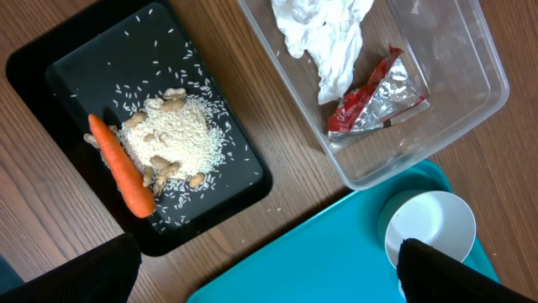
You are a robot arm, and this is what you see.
If air were blown at the carrot from the outside inward toward the photo's middle, which way would the carrot be pushed, left or right?
right
Is it untrue that the foil wrapper is not right of the carrot?
yes
Which of the carrot or the foil wrapper sits with a smaller gap to the image's upper border?
the foil wrapper
